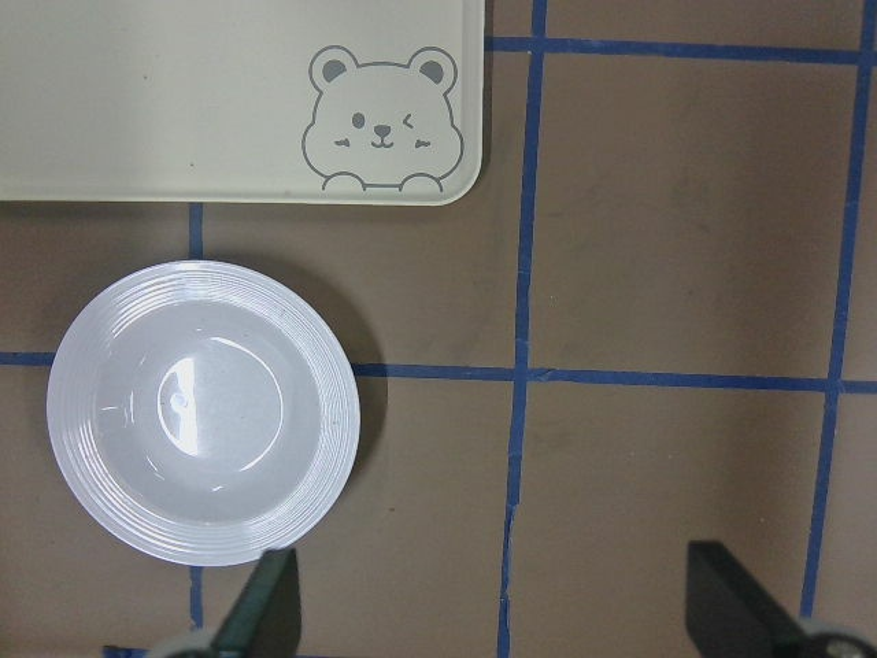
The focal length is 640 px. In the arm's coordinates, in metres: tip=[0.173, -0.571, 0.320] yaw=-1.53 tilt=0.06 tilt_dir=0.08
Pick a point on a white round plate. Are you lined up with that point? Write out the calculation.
White round plate: pixel (202, 407)
Spot straight below the gripper: (459, 383)
Offset right in the picture ≈ -0.194 m
Offset up in the picture ≈ -0.013 m
Picture right, in the arm's axes = (cos(yaw), sin(yaw)) = (cos(-1.53), sin(-1.53)) = (0.041, -0.999)
Picture up, in the arm's axes = (-sin(yaw), cos(yaw)) = (0.999, 0.041)
Move = offset right · picture right + offset up · picture up = -0.194 · (0.041, -0.999) + (-0.013) · (0.999, 0.041) = (-0.021, 0.193) m
New position = tip + move = (0.173, -0.571) + (-0.021, 0.193) = (0.152, -0.378) m
Length of the move = √((-0.021)² + 0.193²) = 0.194 m
Lined up (within 0.02 m)? 0.194 ≥ 0.02, so no
